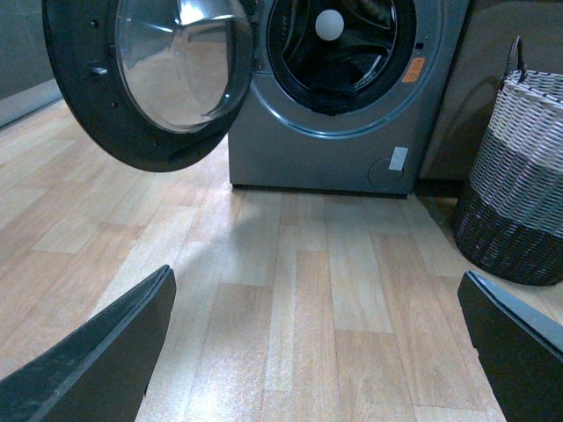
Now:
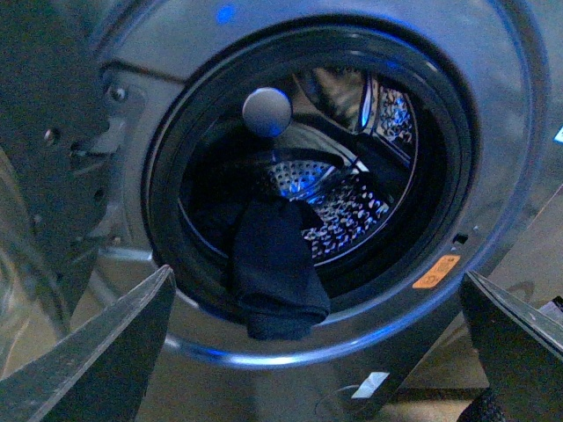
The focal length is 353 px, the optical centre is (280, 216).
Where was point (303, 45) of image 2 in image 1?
out of view
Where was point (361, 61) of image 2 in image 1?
out of view
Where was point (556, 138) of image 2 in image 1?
out of view
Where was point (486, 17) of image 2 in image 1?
out of view
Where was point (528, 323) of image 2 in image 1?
on the gripper
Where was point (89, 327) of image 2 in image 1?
on the gripper
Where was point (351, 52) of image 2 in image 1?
out of view
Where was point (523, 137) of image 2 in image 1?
out of view
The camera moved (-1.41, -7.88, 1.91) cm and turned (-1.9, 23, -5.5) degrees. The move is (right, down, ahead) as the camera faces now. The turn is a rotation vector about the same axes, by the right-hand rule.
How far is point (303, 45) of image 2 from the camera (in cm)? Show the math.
Same point in image 1: out of view, so can't triangulate
Depth by eye ≈ 27.7 cm
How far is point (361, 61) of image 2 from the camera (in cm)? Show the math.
Same point in image 1: out of view, so can't triangulate
Depth by eye ≈ 29.6 cm
